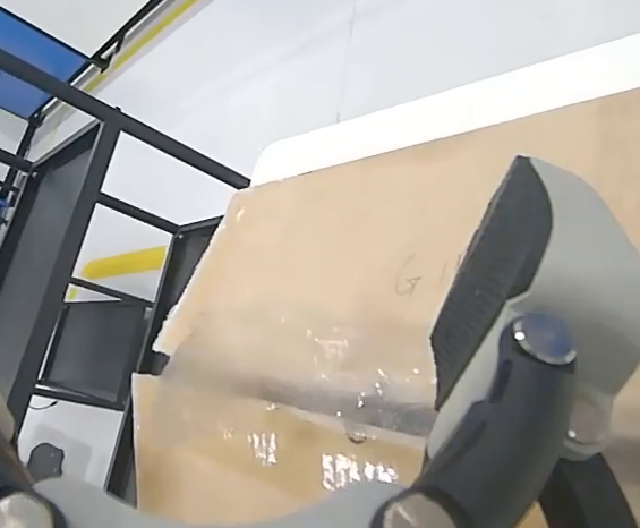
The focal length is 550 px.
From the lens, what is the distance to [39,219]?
81.7 centimetres

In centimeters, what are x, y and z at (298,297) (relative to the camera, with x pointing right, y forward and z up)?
(-1.2, 28.7, -1.9)

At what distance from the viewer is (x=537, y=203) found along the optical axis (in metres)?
0.09

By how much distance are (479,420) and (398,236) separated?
175 mm

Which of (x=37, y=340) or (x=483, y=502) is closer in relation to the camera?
(x=483, y=502)

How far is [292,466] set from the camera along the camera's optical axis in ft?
0.84

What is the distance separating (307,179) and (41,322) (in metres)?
0.48

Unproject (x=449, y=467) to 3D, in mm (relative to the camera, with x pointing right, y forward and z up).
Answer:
(14, 72, -23)

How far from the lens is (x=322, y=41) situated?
1408 millimetres

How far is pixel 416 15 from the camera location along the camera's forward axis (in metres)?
1.20

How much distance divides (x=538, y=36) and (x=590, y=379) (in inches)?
41.77

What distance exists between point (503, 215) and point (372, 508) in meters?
0.05

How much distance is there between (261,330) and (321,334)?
0.05 metres

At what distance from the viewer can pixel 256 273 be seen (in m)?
0.32

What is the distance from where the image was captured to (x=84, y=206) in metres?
0.69

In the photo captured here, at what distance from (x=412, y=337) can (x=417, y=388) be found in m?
0.02

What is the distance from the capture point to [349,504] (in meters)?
0.07

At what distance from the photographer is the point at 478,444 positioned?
7.3 centimetres

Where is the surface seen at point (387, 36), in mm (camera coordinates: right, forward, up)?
(164, 1248, 519)
